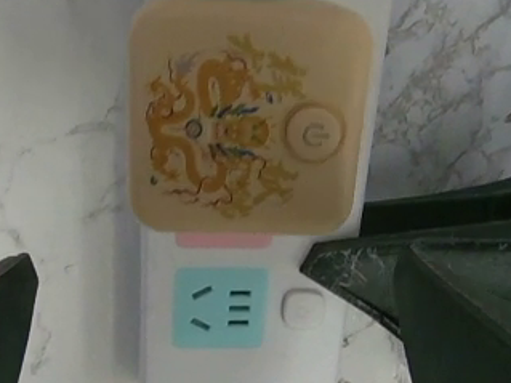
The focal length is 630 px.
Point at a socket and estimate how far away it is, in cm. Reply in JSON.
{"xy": [218, 300], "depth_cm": 23.3}
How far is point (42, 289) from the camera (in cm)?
24.8
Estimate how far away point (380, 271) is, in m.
0.220
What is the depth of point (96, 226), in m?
0.245
